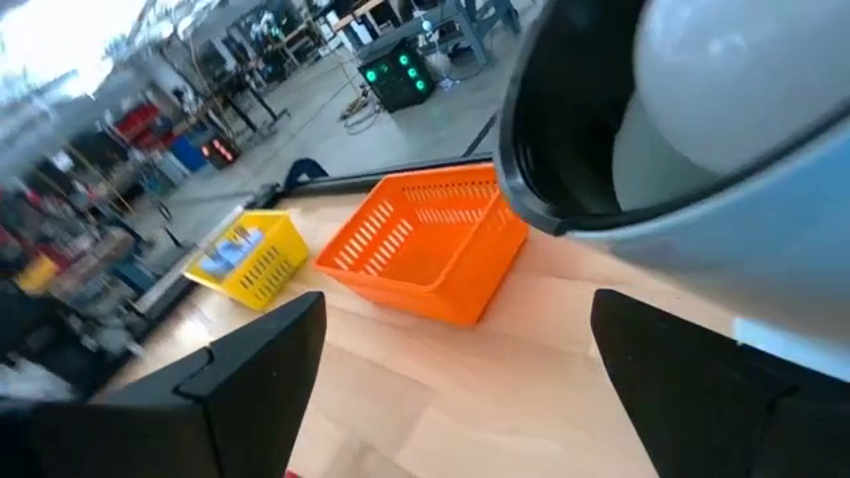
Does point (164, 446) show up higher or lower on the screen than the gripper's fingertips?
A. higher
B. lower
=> B.
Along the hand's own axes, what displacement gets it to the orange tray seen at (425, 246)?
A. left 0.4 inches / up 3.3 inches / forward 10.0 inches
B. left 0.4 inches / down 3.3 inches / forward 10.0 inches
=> B.
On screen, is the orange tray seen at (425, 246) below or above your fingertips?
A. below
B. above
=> B.
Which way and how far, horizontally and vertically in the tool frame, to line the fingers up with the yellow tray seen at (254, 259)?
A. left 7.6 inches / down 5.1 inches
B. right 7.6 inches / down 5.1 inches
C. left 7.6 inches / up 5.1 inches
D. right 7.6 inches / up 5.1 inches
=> A.
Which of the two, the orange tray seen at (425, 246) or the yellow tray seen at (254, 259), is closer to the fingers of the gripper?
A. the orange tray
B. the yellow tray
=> A.
